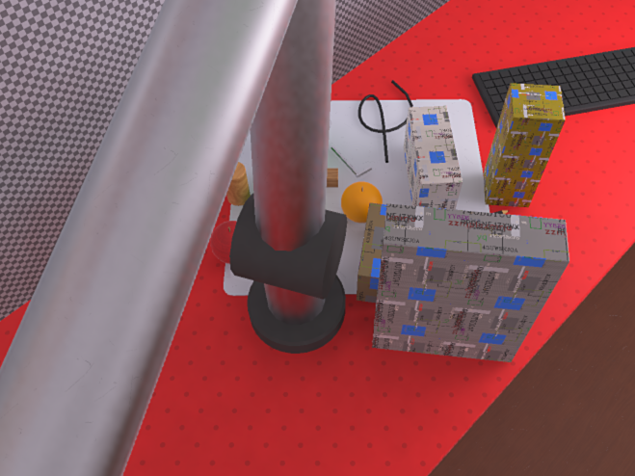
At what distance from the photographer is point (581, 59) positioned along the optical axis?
1216mm

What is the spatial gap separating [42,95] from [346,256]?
565 millimetres

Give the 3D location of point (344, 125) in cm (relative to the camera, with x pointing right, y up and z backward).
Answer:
(4.8, 20.0, -116.1)

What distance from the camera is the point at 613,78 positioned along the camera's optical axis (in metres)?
1.187

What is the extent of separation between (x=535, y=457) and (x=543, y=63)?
900 mm

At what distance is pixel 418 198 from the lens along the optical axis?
39.20 inches

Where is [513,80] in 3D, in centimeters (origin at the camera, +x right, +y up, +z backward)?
(36.1, 29.1, -119.5)

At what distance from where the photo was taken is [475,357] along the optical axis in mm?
921

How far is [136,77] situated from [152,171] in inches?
2.72

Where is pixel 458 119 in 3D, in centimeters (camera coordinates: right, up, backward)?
(25.2, 21.3, -116.3)

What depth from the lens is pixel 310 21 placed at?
549mm

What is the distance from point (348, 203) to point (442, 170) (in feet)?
0.499

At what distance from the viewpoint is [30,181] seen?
1178mm

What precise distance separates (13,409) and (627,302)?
171.1 cm

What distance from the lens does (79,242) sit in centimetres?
36.5

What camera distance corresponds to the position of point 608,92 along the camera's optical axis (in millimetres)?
1168

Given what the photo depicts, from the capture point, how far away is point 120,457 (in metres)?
0.361

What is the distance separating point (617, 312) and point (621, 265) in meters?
0.151
